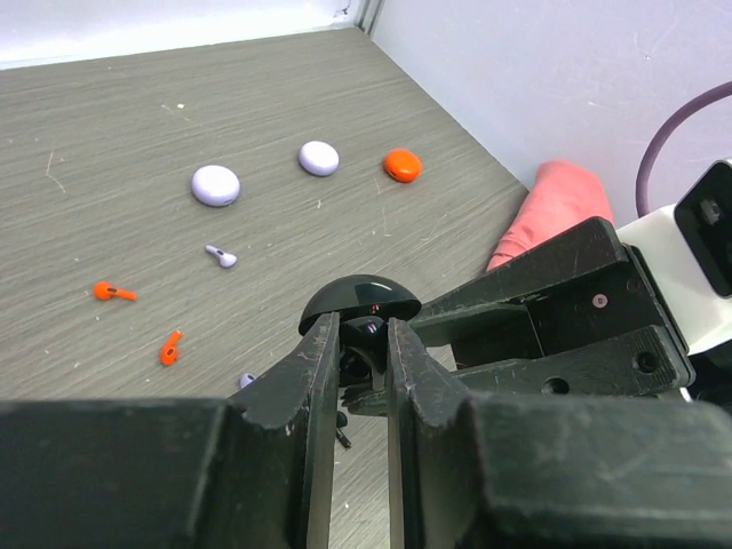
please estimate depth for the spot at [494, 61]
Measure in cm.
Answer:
~69.0 cm
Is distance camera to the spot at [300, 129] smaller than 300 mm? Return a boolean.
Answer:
false
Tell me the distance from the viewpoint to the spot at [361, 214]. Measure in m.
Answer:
~0.539 m
